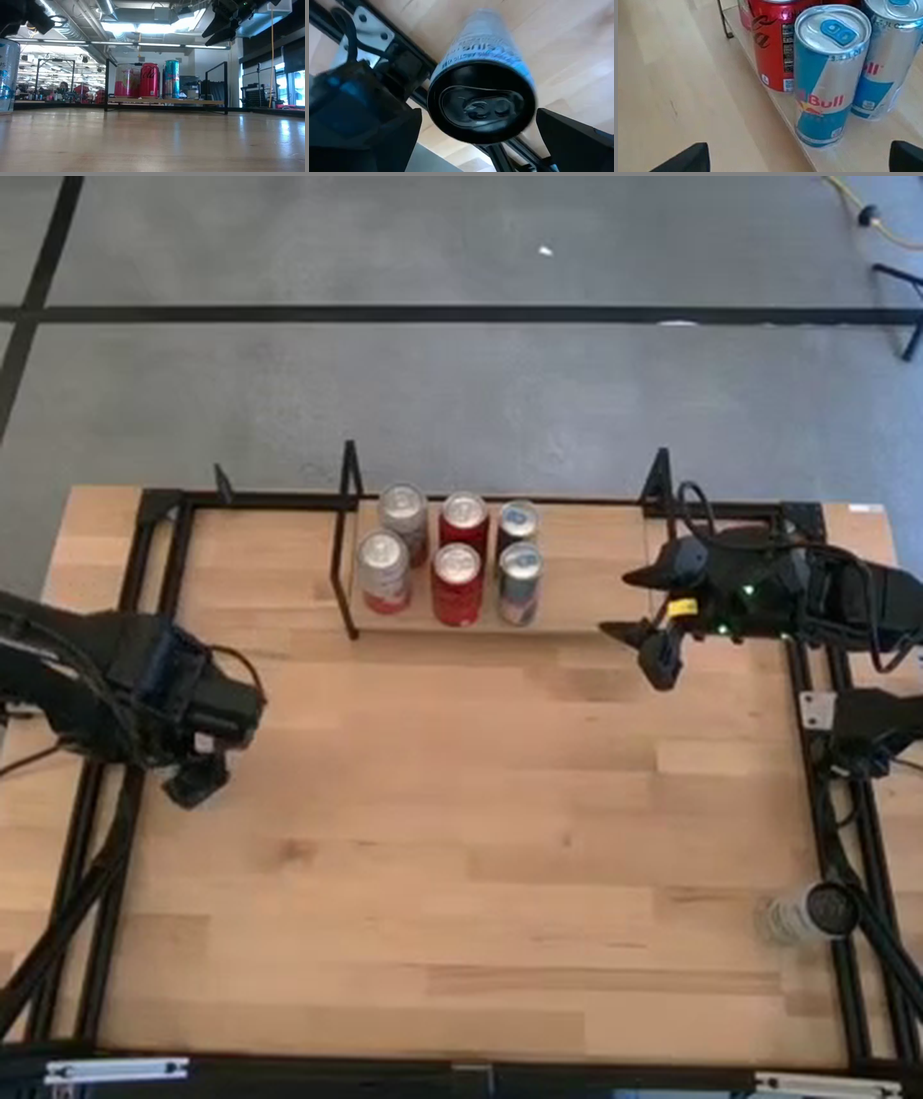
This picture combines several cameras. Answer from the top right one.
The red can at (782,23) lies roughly 176 mm from the fingertips.
